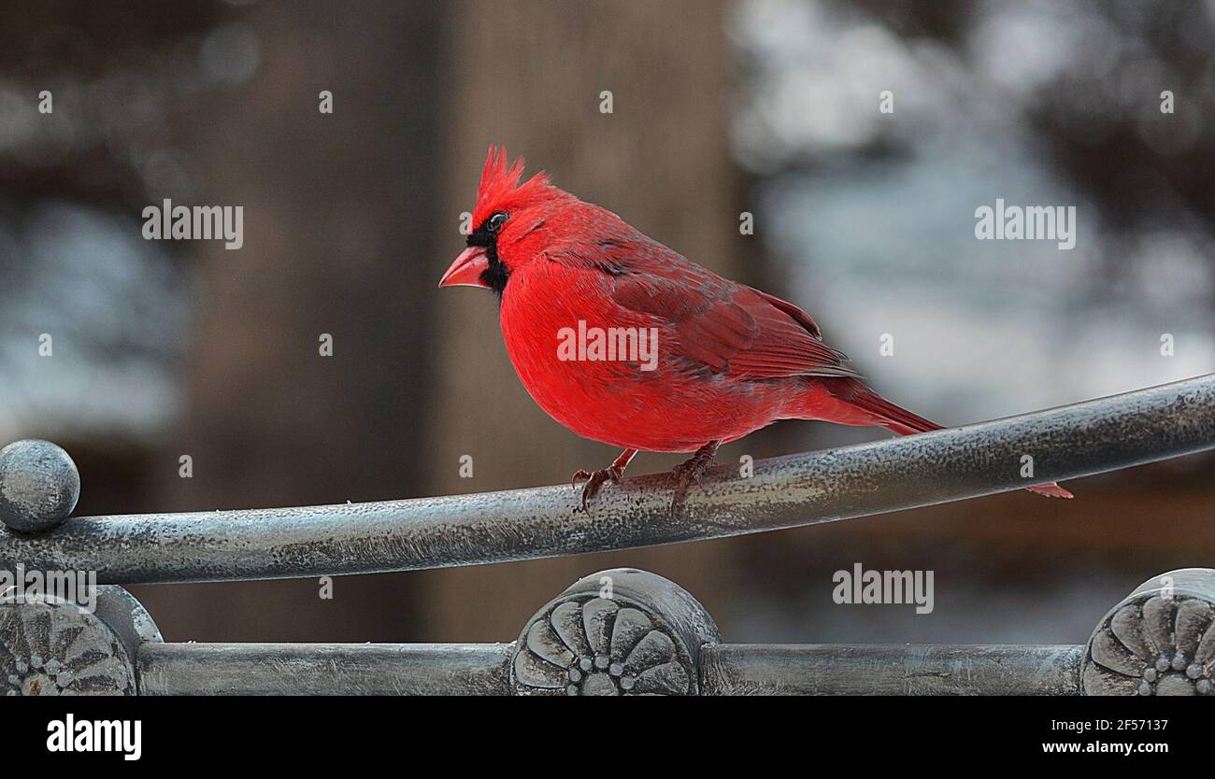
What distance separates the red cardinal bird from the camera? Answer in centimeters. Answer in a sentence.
The camera is 52.3 centimeters from the red cardinal bird.

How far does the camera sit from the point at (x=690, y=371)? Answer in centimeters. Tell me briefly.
52.3 centimeters, roughly.

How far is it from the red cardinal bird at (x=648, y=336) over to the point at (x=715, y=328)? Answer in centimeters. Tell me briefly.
About 2.2 centimeters apart.

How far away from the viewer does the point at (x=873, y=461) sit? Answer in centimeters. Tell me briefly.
Somewhere near 46.9 centimeters.

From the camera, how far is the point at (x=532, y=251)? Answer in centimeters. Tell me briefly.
Approximately 53.5 centimeters.

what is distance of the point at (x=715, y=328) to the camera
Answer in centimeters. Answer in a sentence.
Its depth is about 53.0 centimeters.

